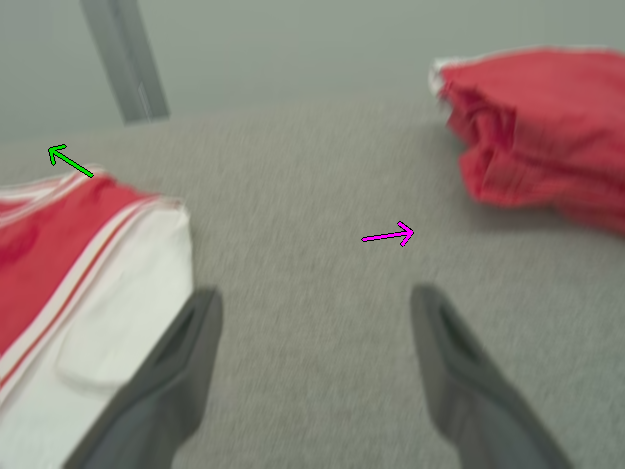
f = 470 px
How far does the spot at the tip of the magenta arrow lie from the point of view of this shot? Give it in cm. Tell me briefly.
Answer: 26 cm or so.
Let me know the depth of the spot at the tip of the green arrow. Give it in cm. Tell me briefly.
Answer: Approximately 38 cm.
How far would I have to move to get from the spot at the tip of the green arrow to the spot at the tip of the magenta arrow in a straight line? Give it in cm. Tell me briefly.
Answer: Somewhere around 31 cm.
